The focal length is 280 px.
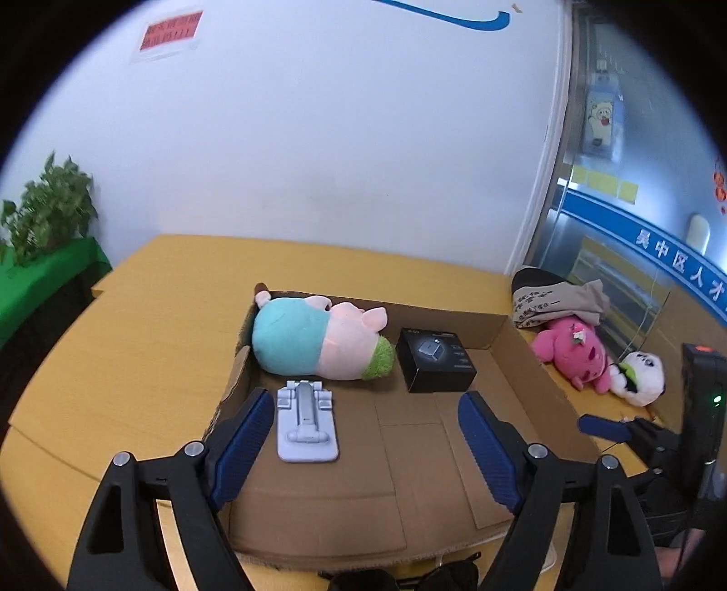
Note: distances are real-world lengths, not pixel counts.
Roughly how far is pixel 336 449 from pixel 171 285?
50.6 centimetres

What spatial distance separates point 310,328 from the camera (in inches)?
12.87

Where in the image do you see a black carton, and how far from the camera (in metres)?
[434, 362], 0.383 metres

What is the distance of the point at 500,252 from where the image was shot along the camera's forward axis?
38.08 inches

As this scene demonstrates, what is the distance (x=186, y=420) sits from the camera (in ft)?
0.89

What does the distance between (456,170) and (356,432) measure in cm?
81.7

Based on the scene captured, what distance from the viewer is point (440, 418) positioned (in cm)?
35.5

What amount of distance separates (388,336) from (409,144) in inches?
23.94

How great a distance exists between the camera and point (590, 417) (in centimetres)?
18.0

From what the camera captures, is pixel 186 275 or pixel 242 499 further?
pixel 186 275

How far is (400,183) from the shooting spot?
0.78 m

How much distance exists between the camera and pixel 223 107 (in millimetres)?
559

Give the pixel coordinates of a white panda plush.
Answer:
(639, 378)

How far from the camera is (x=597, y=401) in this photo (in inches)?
17.19

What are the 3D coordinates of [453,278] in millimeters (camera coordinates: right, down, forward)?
(276, -113, 841)

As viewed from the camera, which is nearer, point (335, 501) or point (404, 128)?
point (335, 501)

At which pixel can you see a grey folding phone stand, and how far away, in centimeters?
[307, 423], 28.2 centimeters

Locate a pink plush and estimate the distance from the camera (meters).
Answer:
(573, 350), 0.459 meters

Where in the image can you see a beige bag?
[559, 300]

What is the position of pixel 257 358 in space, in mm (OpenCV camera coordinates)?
(-134, 54, 325)

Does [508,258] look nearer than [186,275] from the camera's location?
No

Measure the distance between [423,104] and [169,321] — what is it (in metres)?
0.86

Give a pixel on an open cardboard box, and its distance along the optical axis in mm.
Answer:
(536, 364), 385 mm
